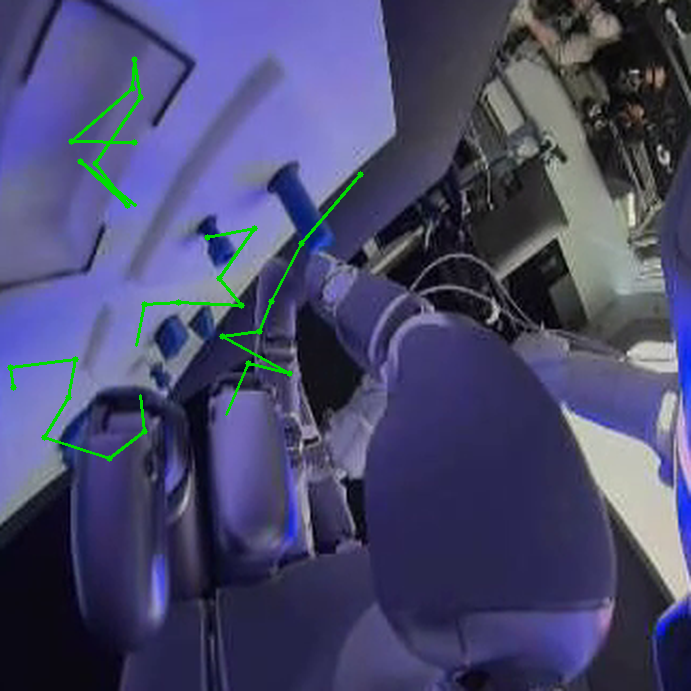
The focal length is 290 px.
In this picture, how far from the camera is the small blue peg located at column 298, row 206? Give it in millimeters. 152 mm
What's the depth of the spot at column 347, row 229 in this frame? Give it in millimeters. 402 mm
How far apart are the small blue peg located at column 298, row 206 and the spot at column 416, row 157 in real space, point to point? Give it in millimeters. 245 mm
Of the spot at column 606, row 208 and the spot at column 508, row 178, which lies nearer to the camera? The spot at column 508, row 178
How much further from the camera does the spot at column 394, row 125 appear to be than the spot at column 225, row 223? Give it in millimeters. 55 mm
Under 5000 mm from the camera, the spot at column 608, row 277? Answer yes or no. Yes
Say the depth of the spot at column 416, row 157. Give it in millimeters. 328 mm
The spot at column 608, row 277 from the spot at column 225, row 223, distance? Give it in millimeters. 3403 mm
